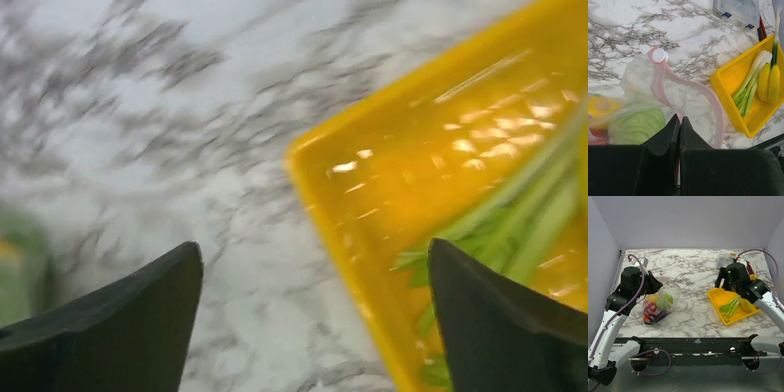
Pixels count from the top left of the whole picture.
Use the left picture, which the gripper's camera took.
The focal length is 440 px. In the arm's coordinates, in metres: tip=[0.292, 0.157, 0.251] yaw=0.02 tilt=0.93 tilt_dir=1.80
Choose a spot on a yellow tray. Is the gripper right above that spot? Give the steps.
Yellow tray: pixel (443, 180)
Spot straight below the gripper: (398, 222)
Gap right in the picture ≈ 0.037 m
Gap up in the picture ≈ 0.034 m
Picture right, in the arm's axes = (cos(yaw), sin(yaw)) = (cos(0.02), sin(0.02)) = (1.000, 0.020)
Picture up, in the arm's axes = (-sin(yaw), cos(yaw)) = (-0.020, 1.000)
Move = gap right × picture right + gap up × picture up = 0.037 × (1.000, 0.020) + 0.034 × (-0.020, 1.000) = (0.036, 0.035) m
New position = tip + move = (0.292, 0.157) + (0.036, 0.035) = (0.328, 0.192) m
Distance to move = √(0.036² + 0.035²) = 0.050 m
Lined up (within 0.02 m)? 0.050 ≥ 0.02, so no
